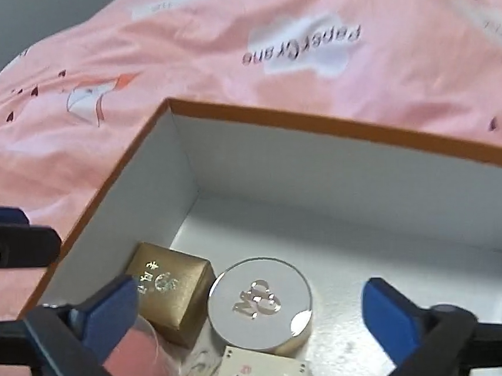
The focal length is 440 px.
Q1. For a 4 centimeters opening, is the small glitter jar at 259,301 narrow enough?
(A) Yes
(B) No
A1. (B)

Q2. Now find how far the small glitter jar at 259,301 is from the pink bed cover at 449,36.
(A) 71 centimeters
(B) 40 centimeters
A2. (B)

